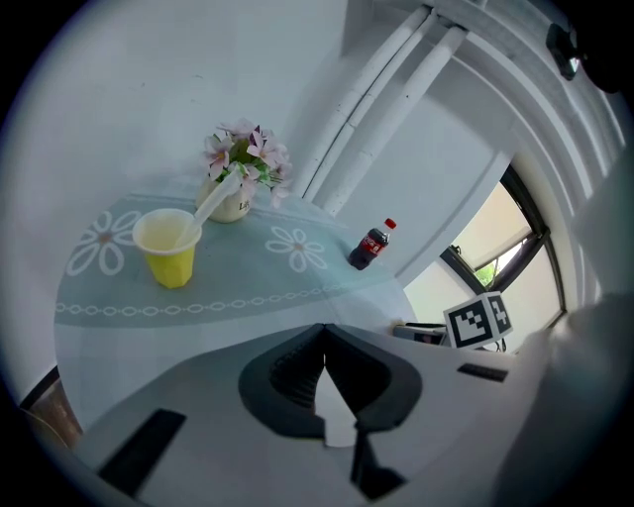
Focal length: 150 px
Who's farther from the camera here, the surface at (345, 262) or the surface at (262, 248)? the surface at (345, 262)
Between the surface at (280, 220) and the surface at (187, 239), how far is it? 286 mm
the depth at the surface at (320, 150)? 571 mm
